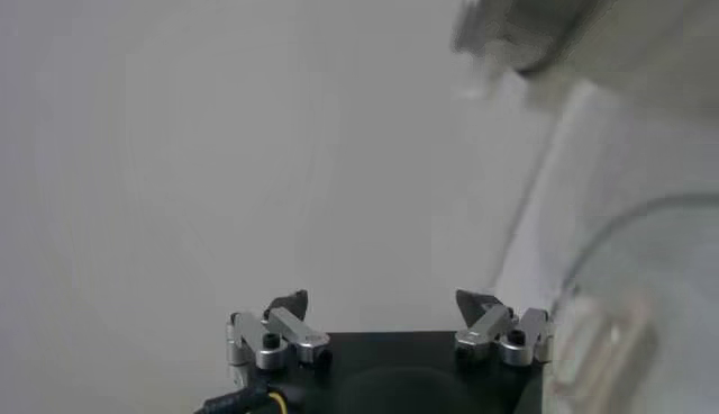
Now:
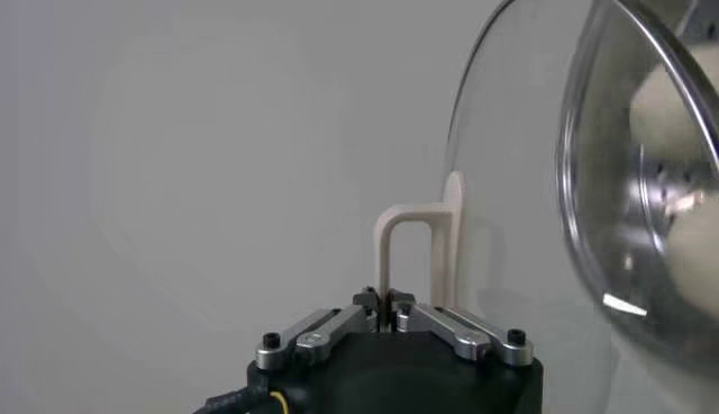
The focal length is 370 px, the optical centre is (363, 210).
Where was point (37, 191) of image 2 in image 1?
out of view
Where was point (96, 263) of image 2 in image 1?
[95, 70]
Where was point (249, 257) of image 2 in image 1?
[226, 91]
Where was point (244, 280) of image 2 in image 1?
[217, 111]
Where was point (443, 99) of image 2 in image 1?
out of view
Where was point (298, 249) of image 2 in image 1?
[268, 92]
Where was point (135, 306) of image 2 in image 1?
[120, 115]
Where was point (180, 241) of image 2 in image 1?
[171, 64]
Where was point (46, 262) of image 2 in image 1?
[53, 59]
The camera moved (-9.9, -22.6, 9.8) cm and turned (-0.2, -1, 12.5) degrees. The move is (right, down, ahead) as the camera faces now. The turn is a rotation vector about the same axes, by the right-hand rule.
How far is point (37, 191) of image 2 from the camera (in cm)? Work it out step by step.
Match in image 1: out of view, so can't triangulate
Depth ≈ 53.7 cm
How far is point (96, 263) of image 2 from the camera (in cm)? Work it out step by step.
Match in image 1: (95, 70)
Lens distortion: small
Without the rotation = (95, 70) rotated by (0.2, 1, -12.5) degrees = (81, 130)
Parallax in y = 130 - 263 = -133 px
Pixels from centre = 130 - 210 = -80 px
Depth = (focal length · move down - pixels from centre · move ahead) / parallax = (370 · (-22.6) - (-80) · 9.8) / (-133) = (-8362 - (-784)) / (-133) = -7578 / (-133) = 57.0 cm
